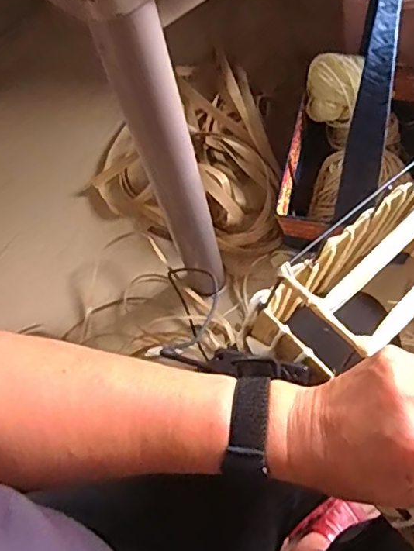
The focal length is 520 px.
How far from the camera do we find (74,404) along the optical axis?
12.51 inches

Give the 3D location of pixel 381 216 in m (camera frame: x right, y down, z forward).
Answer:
(0.158, -0.054, 0.450)

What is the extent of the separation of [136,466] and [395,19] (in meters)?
0.628

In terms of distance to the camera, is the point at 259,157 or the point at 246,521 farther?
the point at 259,157

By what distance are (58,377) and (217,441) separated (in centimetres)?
10.2

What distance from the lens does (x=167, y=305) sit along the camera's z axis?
1.047 m

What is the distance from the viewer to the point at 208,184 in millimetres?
994

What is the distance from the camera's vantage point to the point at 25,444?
1.036ft

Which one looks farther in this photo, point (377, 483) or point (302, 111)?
point (302, 111)

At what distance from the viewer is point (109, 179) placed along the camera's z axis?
1178mm

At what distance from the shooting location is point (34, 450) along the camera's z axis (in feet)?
1.040

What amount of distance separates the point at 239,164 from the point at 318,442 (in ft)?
2.924

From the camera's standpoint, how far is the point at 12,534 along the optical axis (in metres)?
0.269

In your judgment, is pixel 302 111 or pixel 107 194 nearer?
pixel 302 111

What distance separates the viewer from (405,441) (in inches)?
10.10

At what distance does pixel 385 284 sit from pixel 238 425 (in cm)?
63.7

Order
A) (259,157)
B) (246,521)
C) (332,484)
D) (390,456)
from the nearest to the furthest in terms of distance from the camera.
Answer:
(390,456)
(332,484)
(246,521)
(259,157)

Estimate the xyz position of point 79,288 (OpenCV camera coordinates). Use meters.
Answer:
(-0.251, 0.020, 1.083)

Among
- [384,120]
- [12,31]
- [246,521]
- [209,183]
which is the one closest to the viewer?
[246,521]

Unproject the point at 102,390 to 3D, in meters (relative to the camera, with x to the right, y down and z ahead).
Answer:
(-0.060, 0.066, 0.322)

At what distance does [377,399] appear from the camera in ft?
0.900

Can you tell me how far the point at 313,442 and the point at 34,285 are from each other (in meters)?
0.922

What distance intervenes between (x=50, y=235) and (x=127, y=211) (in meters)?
0.187
